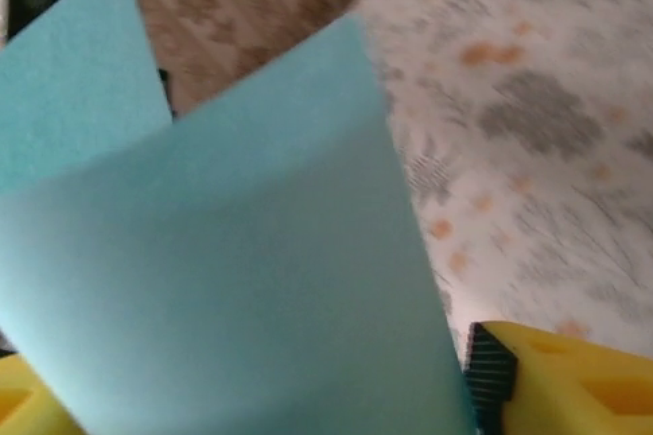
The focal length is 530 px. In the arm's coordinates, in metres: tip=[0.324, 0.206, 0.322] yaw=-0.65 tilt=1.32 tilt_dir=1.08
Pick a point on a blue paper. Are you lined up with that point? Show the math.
Blue paper: pixel (210, 279)
Spot straight below the gripper: below the image
Offset right in the image ≈ 0.014 m
Offset up in the image ≈ -0.015 m, after correcting for the viewing angle (in raw pixels, the point is above the landing spot)
Image right, in the arm's axes = (cos(yaw), sin(yaw)) = (cos(-0.65), sin(-0.65)) = (0.796, -0.605)
Image up, in the arm's axes = (-sin(yaw), cos(yaw)) = (0.605, 0.796)
Move = offset right × image right + offset up × image up = 0.014 × (0.796, -0.605) + (-0.015) × (0.605, 0.796) = (0.002, -0.020) m
Goal = tip + move = (0.324, 0.206) + (0.002, -0.020) = (0.326, 0.186) m
Length of the move = √(0.002² + (-0.020)²) = 0.02010 m
Lined up (within 0.02 m)? 0.02010 ≥ 0.02, so no
